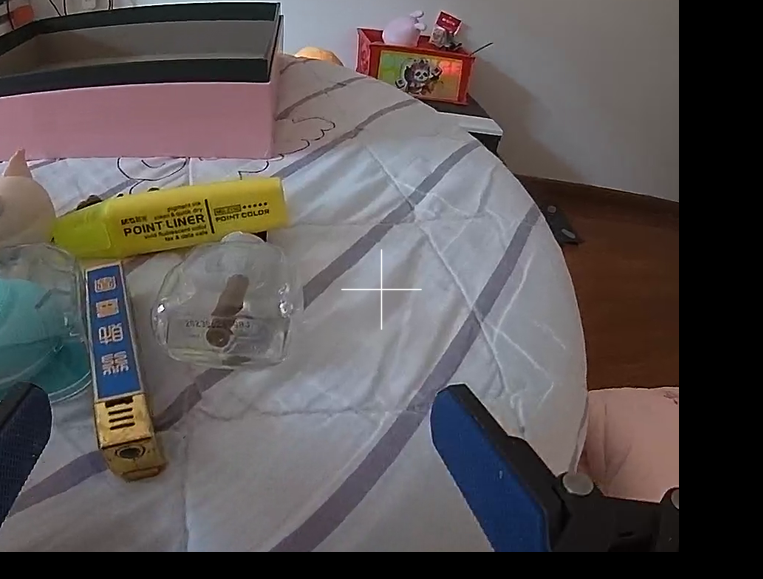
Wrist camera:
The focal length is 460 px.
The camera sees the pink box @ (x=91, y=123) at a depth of 22 cm.
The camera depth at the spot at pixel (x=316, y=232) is 20 cm.
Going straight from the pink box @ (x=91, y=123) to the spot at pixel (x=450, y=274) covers 21 cm.
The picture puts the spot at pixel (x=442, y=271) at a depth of 19 cm.
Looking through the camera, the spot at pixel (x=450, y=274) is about 19 cm away.
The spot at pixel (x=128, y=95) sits 22 cm from the camera.
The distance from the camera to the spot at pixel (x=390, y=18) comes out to 128 cm.
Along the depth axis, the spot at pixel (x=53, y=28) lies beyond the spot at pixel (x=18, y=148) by 13 cm.
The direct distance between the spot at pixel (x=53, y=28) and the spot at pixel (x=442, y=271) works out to 46 cm.
